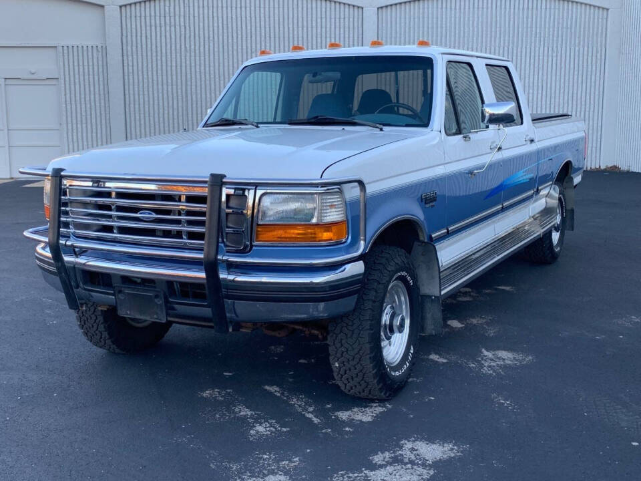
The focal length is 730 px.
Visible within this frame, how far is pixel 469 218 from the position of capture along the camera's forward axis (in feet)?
17.4

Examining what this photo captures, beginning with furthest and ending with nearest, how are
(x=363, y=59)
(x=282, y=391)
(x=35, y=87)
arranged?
(x=35, y=87) → (x=363, y=59) → (x=282, y=391)

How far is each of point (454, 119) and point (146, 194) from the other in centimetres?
239

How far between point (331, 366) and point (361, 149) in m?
1.39

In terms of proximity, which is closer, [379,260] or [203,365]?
[379,260]

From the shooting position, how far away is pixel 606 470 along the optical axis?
3426 mm

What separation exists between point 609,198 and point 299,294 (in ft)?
34.7

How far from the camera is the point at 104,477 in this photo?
3.43 meters

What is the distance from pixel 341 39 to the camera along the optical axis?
59.0 feet

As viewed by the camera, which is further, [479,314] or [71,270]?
[479,314]

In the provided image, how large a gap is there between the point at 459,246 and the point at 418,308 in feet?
2.77

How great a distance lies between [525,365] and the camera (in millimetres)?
4828

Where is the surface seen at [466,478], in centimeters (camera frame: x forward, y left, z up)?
(336, -67, -110)

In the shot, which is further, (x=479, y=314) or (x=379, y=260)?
(x=479, y=314)

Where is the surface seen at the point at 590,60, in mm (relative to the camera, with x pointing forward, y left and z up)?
(17438, -6472, 4312)

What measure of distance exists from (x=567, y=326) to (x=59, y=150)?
14.9 metres

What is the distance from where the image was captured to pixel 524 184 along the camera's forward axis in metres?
6.52

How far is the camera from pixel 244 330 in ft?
13.5

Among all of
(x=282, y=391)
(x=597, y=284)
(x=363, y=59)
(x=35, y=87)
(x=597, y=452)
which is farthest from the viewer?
(x=35, y=87)

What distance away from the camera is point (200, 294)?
3.86m

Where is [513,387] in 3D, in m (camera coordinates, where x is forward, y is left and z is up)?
(4.44, -1.18, -0.90)

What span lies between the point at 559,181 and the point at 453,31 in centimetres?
1082

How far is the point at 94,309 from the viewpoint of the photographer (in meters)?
4.78
